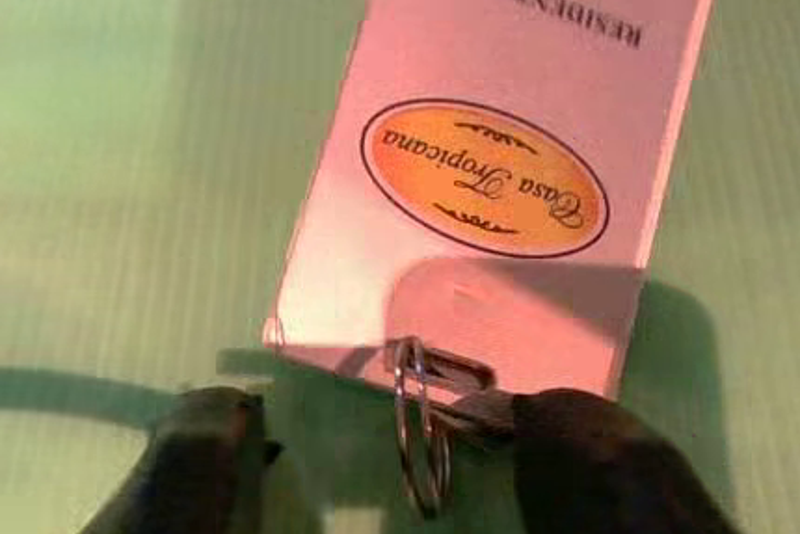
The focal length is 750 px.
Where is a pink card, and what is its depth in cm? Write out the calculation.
Pixel: (477, 222)
Edges: (339, 106), (662, 187)
Apparent size = √((662 - 339)² + (187 - 106)²) = 333 px
Actual size ≈ 5.1 cm
Distance = focal length × actual size / apparent size = 750 × 5.1 / 333 = 11.5 cm
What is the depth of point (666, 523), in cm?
6.8
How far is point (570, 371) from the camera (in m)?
0.104
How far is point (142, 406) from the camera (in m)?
0.110
